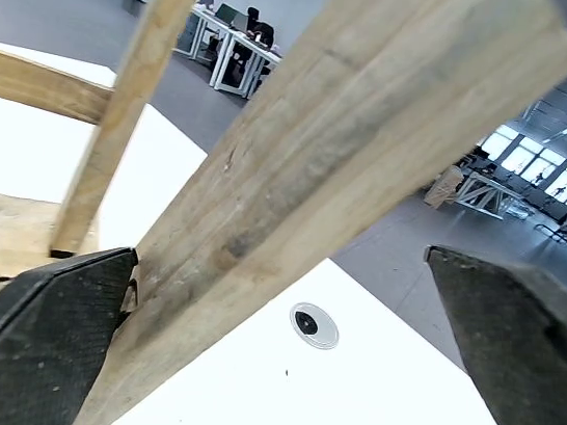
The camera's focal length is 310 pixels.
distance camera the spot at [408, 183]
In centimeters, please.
About 6.6cm.
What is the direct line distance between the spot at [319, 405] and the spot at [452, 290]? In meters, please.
Straight line: 0.216m.
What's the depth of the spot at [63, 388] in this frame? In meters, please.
About 0.062m from the camera.
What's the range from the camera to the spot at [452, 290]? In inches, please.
Depth: 3.2in.
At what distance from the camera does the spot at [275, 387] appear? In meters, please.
Depth: 0.245m.
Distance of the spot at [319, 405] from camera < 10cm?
no
